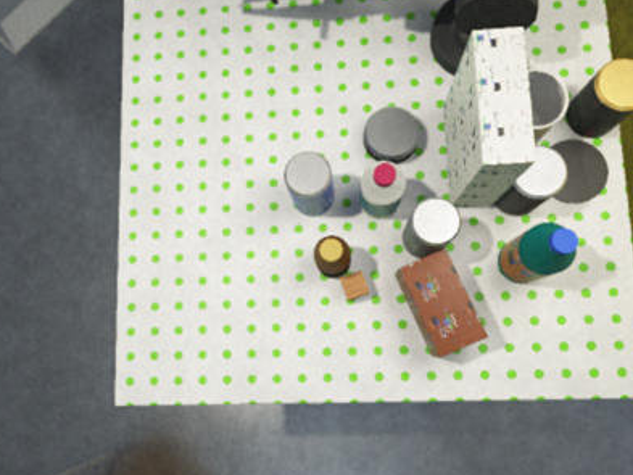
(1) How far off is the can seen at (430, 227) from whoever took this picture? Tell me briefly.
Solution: Close to 28.5 in.
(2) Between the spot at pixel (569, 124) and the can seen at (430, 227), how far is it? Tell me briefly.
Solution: About 12.3 in.
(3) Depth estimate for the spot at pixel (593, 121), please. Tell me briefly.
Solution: Looks like 31.6 in.
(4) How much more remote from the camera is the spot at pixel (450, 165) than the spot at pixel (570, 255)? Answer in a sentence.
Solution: The spot at pixel (450, 165) is farther by 5.9 in.
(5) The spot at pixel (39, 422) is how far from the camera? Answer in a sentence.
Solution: The depth is 65.4 in.
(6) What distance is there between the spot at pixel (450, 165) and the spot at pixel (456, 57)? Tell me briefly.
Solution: Around 6.6 in.
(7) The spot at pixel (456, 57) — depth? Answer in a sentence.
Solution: It's roughly 33.8 in from the lens.
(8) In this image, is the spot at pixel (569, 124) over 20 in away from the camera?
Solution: Yes
